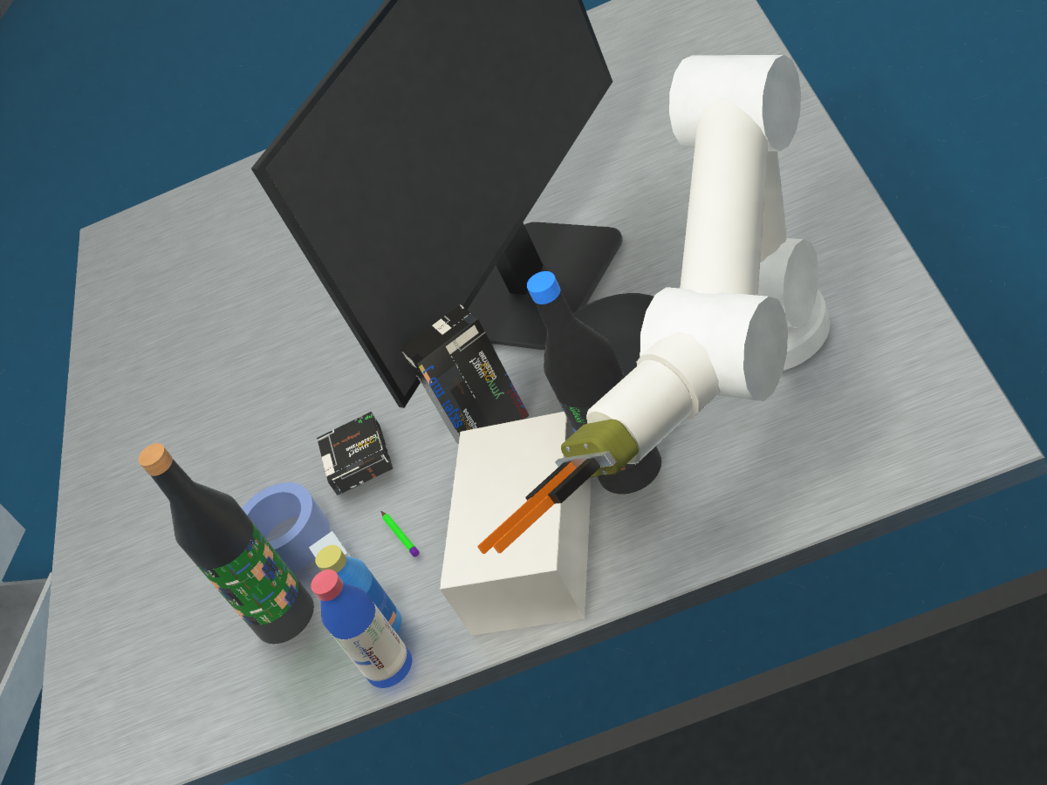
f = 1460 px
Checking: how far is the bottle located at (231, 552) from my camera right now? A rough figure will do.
1.6 m

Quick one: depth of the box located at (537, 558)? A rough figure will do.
1.5 m

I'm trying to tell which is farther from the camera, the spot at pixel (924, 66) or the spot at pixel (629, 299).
The spot at pixel (924, 66)

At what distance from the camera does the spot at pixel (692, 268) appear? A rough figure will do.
1.4 m

